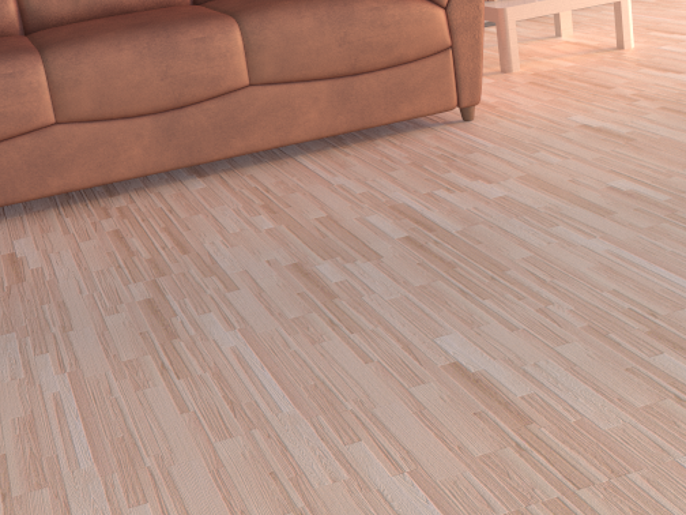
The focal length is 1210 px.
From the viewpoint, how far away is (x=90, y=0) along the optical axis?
3.84m

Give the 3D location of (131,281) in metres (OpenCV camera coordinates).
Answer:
(-0.48, 0.05, 2.73)

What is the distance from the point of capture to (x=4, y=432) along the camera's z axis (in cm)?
206

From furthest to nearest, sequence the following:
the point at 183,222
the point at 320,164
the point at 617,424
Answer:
the point at 320,164
the point at 183,222
the point at 617,424

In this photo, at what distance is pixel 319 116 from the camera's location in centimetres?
358

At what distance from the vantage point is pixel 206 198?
333cm

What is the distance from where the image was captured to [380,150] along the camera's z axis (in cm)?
357

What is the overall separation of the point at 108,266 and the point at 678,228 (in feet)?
4.29

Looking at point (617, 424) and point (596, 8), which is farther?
point (596, 8)

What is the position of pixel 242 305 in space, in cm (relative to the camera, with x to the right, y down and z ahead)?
(-20, 10, 248)

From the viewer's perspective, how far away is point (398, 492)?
1.68 meters

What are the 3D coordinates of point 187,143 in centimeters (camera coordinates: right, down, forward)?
(-45, -33, 348)

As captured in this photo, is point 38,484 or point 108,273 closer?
point 38,484

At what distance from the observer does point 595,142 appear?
3.31m

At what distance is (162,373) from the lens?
2.20 metres

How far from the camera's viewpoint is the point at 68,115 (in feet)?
11.0

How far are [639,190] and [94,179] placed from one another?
152 centimetres

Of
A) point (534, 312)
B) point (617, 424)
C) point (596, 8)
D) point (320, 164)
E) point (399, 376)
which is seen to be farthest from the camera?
point (596, 8)

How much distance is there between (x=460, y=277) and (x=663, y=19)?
3016mm

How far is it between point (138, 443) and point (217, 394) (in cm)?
19

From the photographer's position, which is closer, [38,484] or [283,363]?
[38,484]

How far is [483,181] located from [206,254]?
75cm

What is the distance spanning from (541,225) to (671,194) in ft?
1.10
